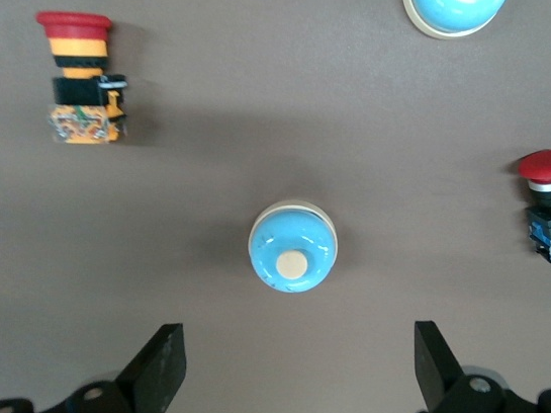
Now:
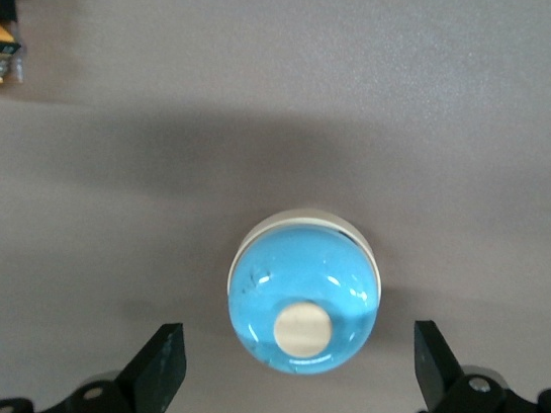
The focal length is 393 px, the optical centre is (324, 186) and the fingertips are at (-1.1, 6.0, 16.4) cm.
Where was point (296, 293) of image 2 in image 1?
[288, 247]
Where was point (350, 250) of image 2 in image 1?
[318, 223]
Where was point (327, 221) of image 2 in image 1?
[305, 207]
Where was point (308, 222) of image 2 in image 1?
[295, 208]
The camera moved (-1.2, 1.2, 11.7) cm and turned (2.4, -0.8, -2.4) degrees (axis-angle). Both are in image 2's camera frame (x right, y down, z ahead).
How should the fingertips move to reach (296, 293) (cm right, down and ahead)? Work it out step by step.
In image 1: (288, 247)
Lens distortion: small
With the camera's turn undone = (288, 247) rotated by (-2.4, 0.8, 2.4) degrees = (290, 262)
Parallax in y = 262 - 293 = -31 px
Pixels from centre = 262 - 186 = 76 px
Depth = (focal length * move down - pixels from centre * move ahead) / parallax = (393 * 1.2 - 76 * 11.7) / (-31) = (471.6 - 889.2) / (-31) = -417.6 / (-31) = 13.5 cm
Right of the camera = (x - centre x) * depth / focal length = (296 - 324) * 13.5 / 393 = -1.0 cm
Down from the camera = (y - centre y) * depth / focal length = (293 - 186) * 13.5 / 393 = 3.7 cm
Offset = (right, down, depth) - fingertips = (-1.0, 3.7, 13.5) - (-1.1, 6.0, 16.4) = (0.1, -2.3, -2.9) cm
Between the fingers? no
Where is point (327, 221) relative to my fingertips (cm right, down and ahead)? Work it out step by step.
In image 1: (305, 207)
Lens distortion: small
With the camera's turn undone = (305, 207) rotated by (-2.4, 0.8, 2.4) degrees = (309, 223)
Parallax in x = 309 - 327 = -18 px
Pixels from centre = 309 - 324 = -15 px
Depth = (focal length * move right - pixels from centre * move ahead) / parallax = (393 * (-1.2) - (-15) * 11.7) / (-18) = (-471.6 - (-175.5)) / (-18) = -296.1 / (-18) = 16.5 cm
Right of the camera = (x - centre x) * depth / focal length = (327 - 324) * 16.5 / 393 = 0.1 cm
Down from the camera = (y - centre y) * depth / focal length = (221 - 186) * 16.5 / 393 = 1.5 cm
Offset = (right, down, depth) - fingertips = (0.1, 1.5, 16.5) - (-1.1, 6.0, 16.4) = (1.2, -4.5, 0.1) cm
Between the fingers? no
